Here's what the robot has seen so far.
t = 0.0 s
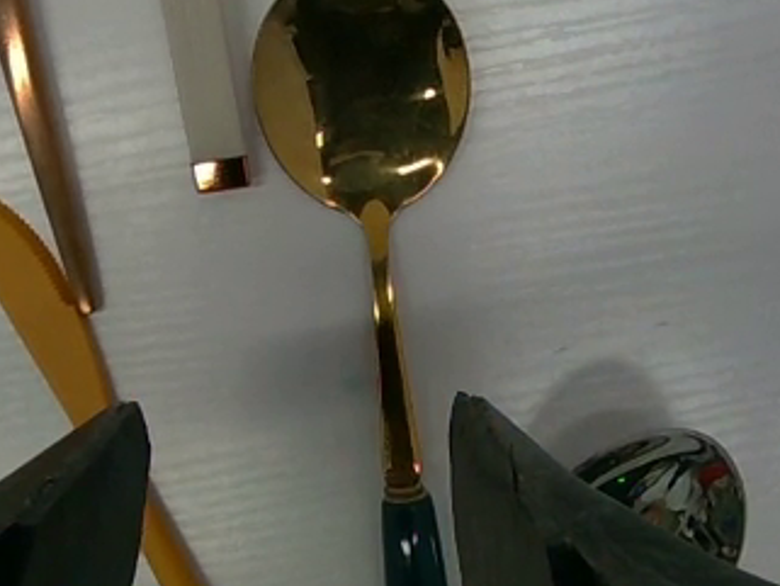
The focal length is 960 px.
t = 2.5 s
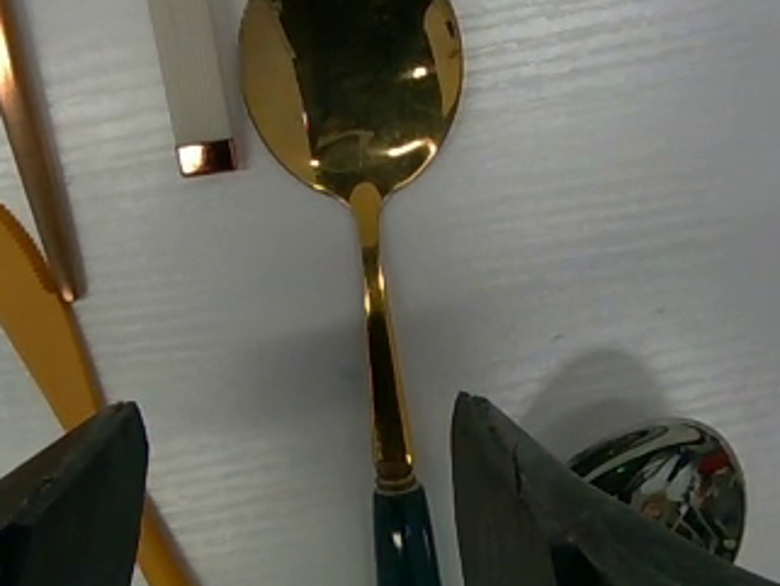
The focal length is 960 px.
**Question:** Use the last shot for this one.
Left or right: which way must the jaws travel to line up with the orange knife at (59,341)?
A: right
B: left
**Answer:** B

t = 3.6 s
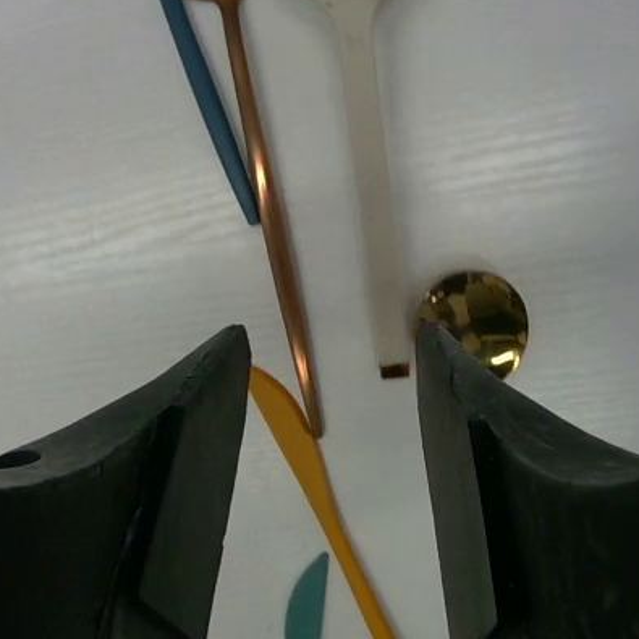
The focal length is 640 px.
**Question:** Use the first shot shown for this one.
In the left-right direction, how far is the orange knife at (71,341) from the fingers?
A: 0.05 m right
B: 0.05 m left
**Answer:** B

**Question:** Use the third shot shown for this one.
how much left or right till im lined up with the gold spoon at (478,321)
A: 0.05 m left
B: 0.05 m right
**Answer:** B

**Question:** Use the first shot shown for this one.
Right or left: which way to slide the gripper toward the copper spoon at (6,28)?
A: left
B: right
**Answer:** A

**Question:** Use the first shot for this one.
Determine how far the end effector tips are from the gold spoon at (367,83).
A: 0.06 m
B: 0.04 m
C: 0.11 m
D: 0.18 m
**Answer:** A

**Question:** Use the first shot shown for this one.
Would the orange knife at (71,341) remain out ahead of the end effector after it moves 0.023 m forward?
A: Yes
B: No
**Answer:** A

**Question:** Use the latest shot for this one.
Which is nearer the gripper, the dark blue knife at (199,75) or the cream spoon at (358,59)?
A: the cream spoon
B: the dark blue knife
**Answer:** A

